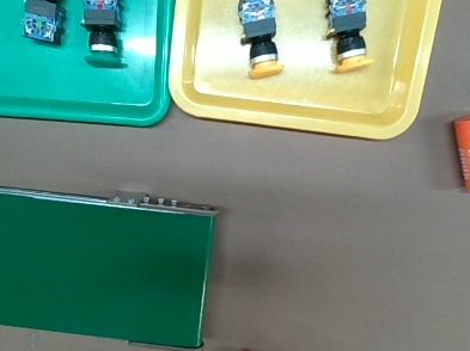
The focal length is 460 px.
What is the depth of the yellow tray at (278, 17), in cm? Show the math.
Actual span: about 26.5 cm
Edge pixels: (176, 8), (434, 32)
Span in the image = sqrt((434 - 176)^2 + (32 - 8)^2) = 259 px
Distance from the camera = focal length * actual span / span in the image = 460 * 26.5 / 259 = 47.1 cm
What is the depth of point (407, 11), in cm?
48.5
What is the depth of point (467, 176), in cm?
51.0
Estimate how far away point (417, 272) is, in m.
0.550
